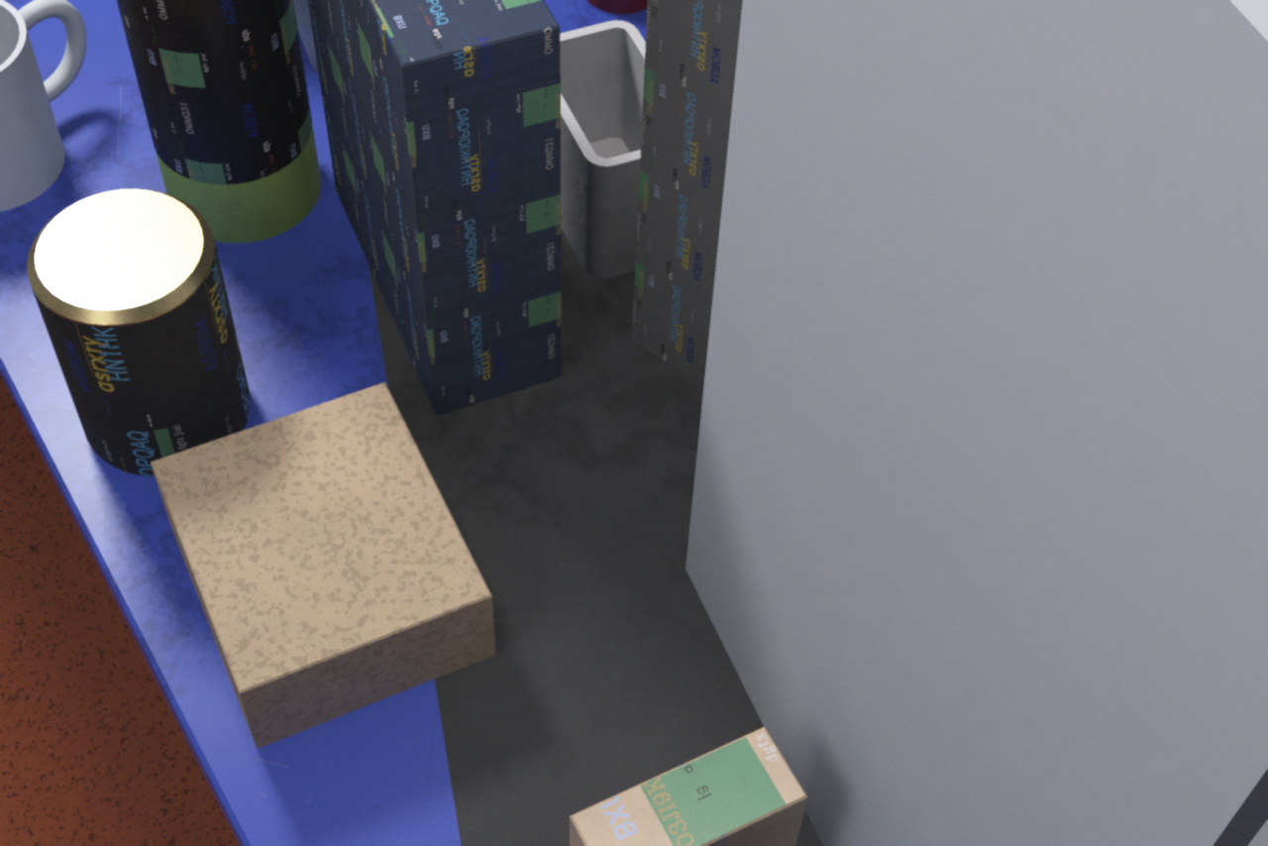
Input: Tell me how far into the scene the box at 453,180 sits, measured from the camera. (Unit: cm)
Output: roughly 68.1 centimeters
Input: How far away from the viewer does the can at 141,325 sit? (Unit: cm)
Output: roughly 68.5 centimeters
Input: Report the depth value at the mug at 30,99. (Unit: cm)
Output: roughly 83.2 centimeters
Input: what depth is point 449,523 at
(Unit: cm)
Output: roughly 70.0 centimeters
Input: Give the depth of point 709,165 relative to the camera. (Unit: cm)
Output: roughly 70.1 centimeters
